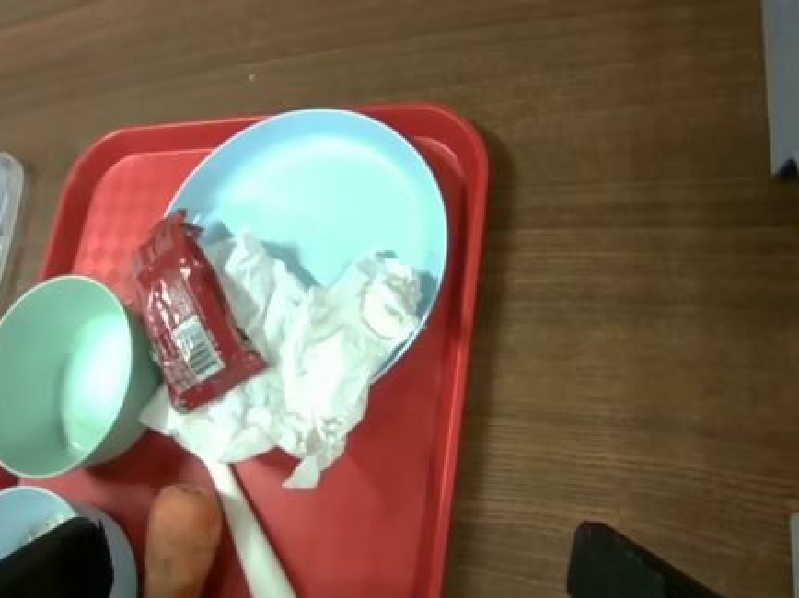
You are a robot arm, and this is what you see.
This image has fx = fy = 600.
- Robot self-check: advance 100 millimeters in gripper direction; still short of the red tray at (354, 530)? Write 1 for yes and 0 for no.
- 1
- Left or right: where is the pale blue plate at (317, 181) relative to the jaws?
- left
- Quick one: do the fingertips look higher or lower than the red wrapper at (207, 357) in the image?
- lower
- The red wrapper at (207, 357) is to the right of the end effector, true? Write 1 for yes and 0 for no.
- 0
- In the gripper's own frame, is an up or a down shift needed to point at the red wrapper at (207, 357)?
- down
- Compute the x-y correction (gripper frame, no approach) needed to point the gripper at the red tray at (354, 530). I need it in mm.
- right: 9 millimeters / down: 148 millimeters
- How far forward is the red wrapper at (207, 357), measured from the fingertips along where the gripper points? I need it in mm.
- 210 millimeters
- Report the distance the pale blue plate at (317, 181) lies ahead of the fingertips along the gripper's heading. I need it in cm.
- 29.5 centimeters
